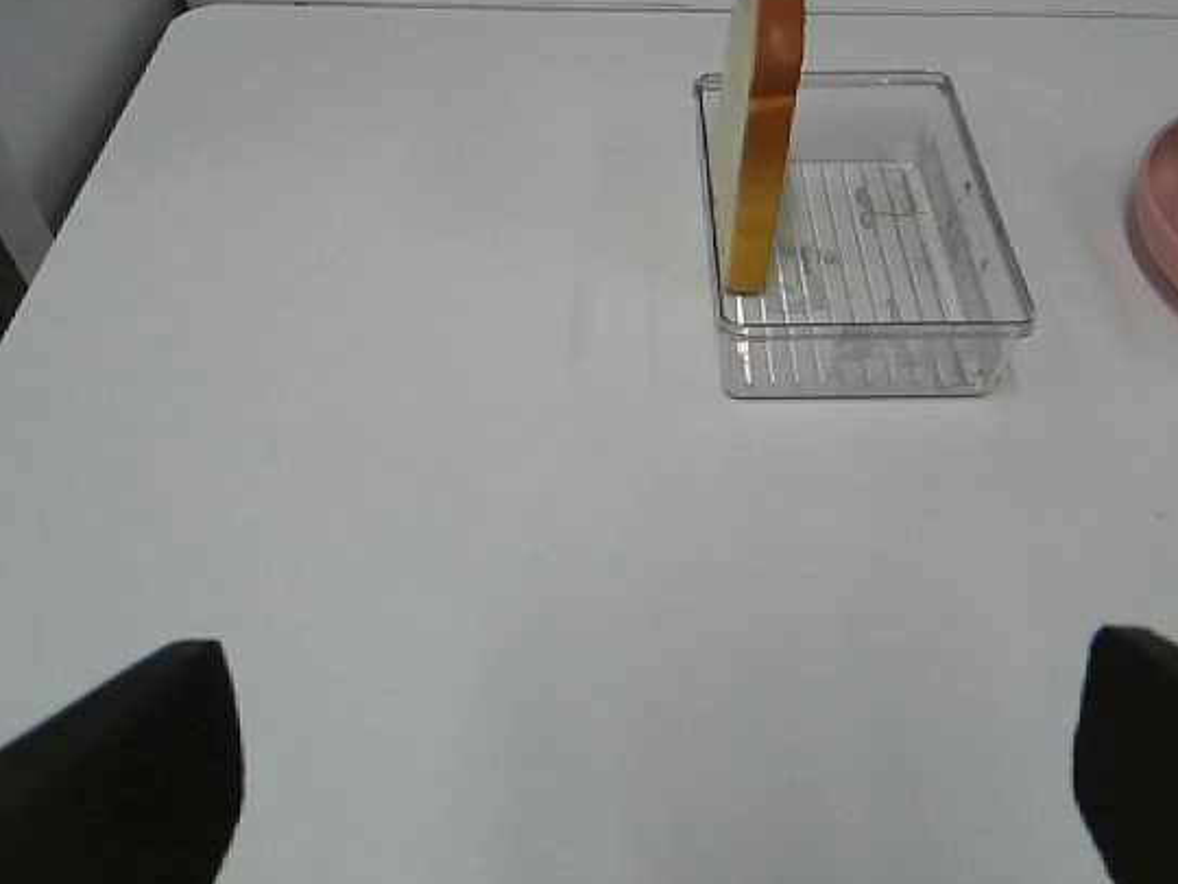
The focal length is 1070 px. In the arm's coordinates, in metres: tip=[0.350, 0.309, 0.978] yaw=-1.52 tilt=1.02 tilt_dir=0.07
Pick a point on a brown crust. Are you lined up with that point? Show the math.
Brown crust: pixel (779, 49)
Spot straight below the gripper: below the picture
Offset right in the picture ≈ 0.048 m
Offset up in the picture ≈ 0.341 m
Picture right, in the arm's axes = (cos(yaw), sin(yaw)) = (cos(-1.52), sin(-1.52)) = (0.051, -0.999)
Picture up, in the arm's axes = (-sin(yaw), cos(yaw)) = (0.999, 0.051)
Move = offset right · picture right + offset up · picture up = 0.048 · (0.051, -0.999) + 0.341 · (0.999, 0.051) = (0.343, -0.031) m
Goal = tip + move = (0.350, 0.309) + (0.343, -0.031) = (0.693, 0.278) m
Length of the move = √(0.343² + (-0.031)²) = 0.344 m
Lined up (within 0.02 m)? 0.344 ≥ 0.02, so no
